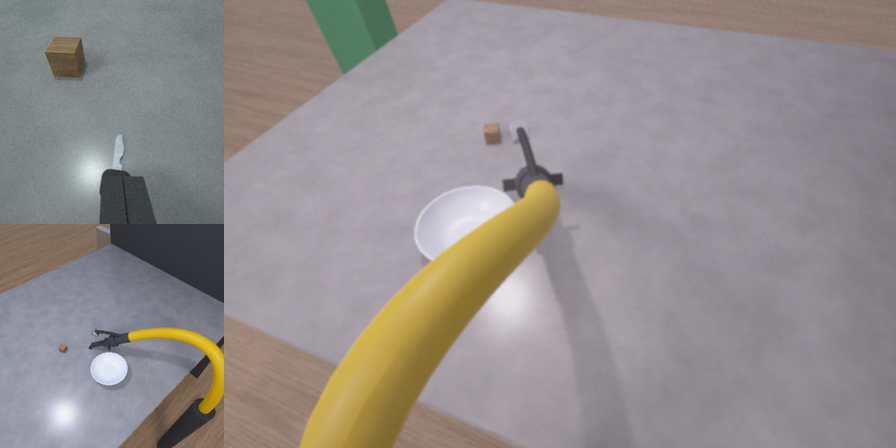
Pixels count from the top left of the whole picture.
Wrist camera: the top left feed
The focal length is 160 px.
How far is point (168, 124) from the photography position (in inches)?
5.61

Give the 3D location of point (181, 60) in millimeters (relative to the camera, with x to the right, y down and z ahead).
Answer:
(82, -61, 197)

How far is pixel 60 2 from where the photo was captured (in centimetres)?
32.3

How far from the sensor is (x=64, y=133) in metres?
0.139

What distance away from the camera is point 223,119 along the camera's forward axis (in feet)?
0.475

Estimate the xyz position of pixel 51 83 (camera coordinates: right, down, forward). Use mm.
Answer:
(-68, -32, 177)

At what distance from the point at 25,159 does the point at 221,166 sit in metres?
0.148

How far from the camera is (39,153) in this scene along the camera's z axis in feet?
0.419

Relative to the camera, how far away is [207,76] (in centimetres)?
17.9

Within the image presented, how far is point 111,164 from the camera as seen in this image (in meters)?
0.122

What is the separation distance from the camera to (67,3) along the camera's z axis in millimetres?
320
